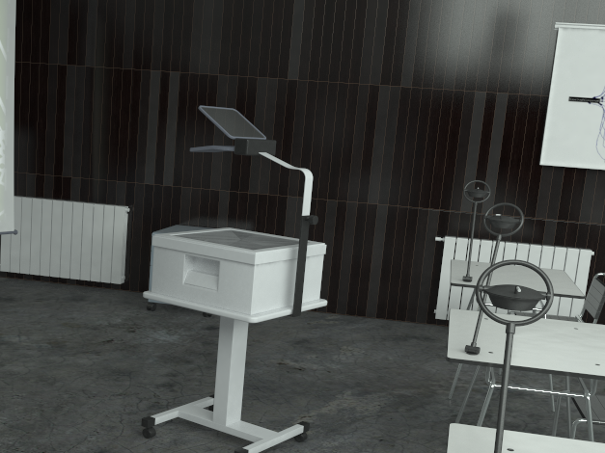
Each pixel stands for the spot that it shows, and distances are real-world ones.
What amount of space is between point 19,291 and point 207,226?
1.53 metres

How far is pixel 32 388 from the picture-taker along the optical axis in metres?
4.35

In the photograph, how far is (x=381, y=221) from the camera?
6441 mm

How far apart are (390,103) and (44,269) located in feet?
10.0

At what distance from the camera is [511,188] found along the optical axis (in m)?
6.24

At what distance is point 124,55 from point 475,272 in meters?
3.31

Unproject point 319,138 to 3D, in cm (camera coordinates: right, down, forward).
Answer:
(13, -66, 645)

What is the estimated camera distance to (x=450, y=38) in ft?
20.4

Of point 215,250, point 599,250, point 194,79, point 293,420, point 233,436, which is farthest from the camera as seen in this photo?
point 194,79

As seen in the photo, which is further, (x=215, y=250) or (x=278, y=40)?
(x=278, y=40)

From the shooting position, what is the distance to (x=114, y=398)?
4299mm

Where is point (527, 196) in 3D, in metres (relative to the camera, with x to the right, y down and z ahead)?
(1.63, -0.22, 6.23)

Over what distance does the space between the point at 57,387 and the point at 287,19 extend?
131 inches

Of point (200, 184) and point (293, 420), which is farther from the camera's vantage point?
point (200, 184)

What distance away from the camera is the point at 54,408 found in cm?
410

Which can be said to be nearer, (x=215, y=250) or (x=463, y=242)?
(x=215, y=250)

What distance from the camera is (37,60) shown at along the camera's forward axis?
22.3 ft

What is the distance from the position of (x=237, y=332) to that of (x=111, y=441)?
0.74 meters

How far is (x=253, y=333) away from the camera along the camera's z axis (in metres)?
5.81

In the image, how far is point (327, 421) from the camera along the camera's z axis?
419cm

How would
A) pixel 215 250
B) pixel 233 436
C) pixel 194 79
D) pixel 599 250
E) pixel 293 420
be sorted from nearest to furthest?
1. pixel 215 250
2. pixel 233 436
3. pixel 293 420
4. pixel 599 250
5. pixel 194 79

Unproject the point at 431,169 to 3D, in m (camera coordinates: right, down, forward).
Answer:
(0.95, -0.42, 6.33)

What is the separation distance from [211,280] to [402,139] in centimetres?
316
